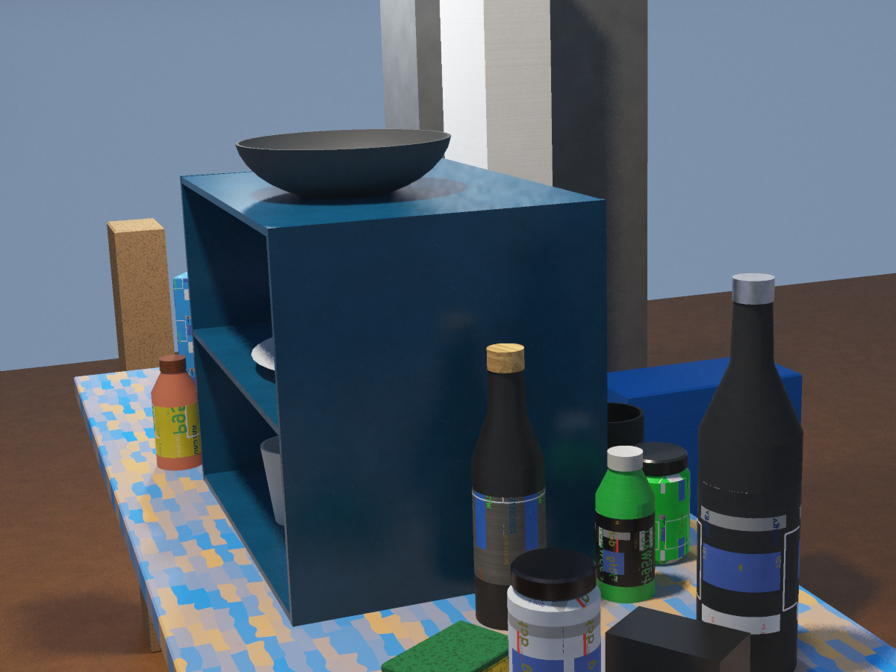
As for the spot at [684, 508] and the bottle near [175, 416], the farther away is the bottle near [175, 416].
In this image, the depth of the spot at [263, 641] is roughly 1.121 metres.
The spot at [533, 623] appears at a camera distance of 0.870 metres.
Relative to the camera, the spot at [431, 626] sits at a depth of 1.138 metres.
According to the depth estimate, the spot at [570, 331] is 1.179 metres from the camera.
